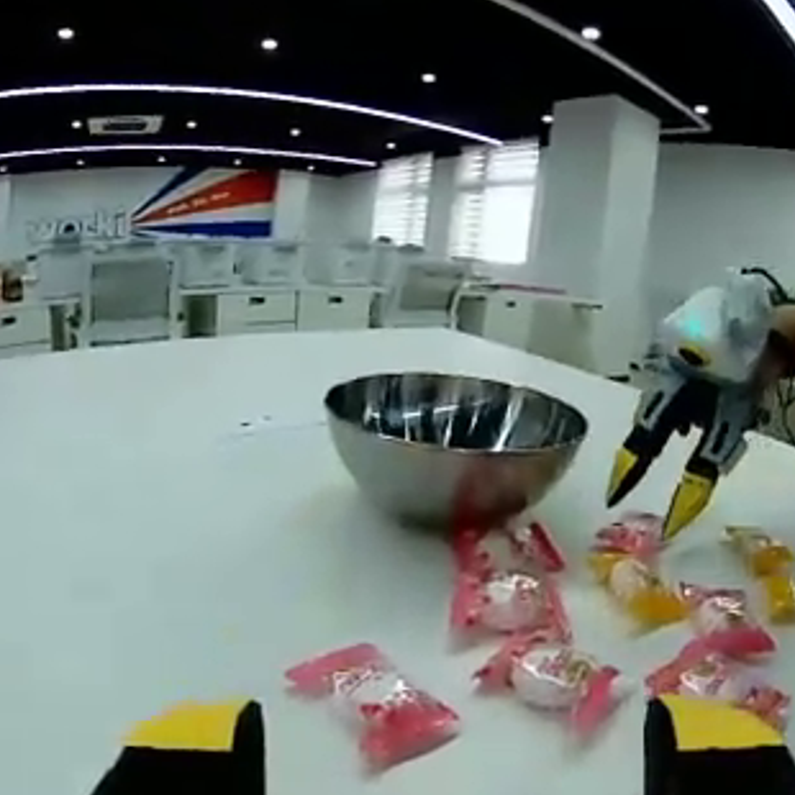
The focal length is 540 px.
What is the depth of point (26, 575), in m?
0.27
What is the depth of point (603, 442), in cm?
65.4
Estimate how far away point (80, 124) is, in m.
4.32
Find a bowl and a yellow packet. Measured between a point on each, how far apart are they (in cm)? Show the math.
Bowl: at (442, 450), depth: about 32.0 cm
Yellow packet: at (629, 580), depth: about 33.4 cm
Gap in the image plane: about 14.9 cm
Depth gap = 33.4 - 32.0 = 1.4 cm
Total distance = sqrt(gap in the image plane^2 + depth gap^2) = sqrt(14.9^2 + 1.4^2) = 15.0 cm
